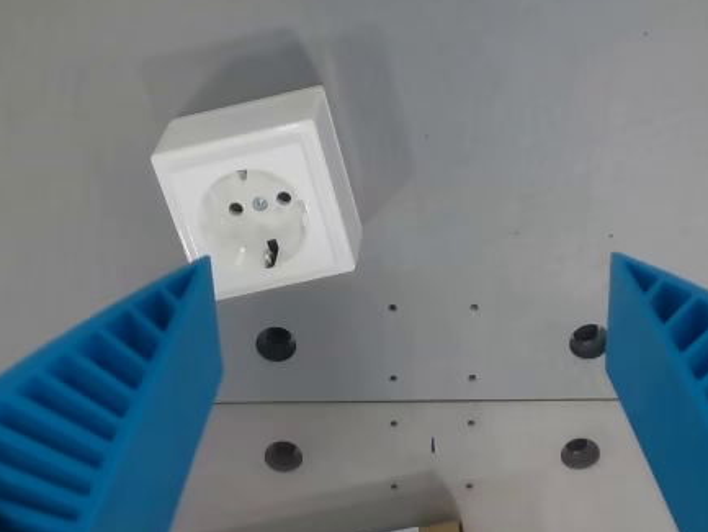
The scene depth at the spot at <165, 9> is 38.3 cm.
Measured from the camera, the spot at <703, 264> is 42.0 cm away.
Straight-line distance, the spot at <383, 426> to the spot at <422, 23>: 18.7 cm.
For the spot at <383, 426> versus the spot at <394, 59>, closer to the camera is the spot at <394, 59>.
The Euclidean distance from the spot at <120, 241> to the spot at <703, 264> measures 25.0 cm.
